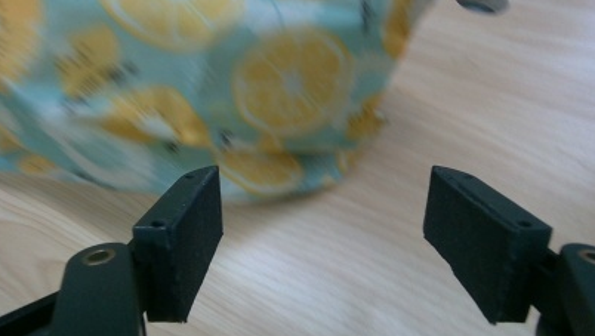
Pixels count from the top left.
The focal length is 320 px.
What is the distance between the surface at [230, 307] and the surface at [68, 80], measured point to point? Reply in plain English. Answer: Straight line: 130mm.
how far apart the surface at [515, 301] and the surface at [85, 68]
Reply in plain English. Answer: Roughly 171mm in a straight line.
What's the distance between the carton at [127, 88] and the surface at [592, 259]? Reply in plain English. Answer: I can't spot any carton.
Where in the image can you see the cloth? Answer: [207, 85]
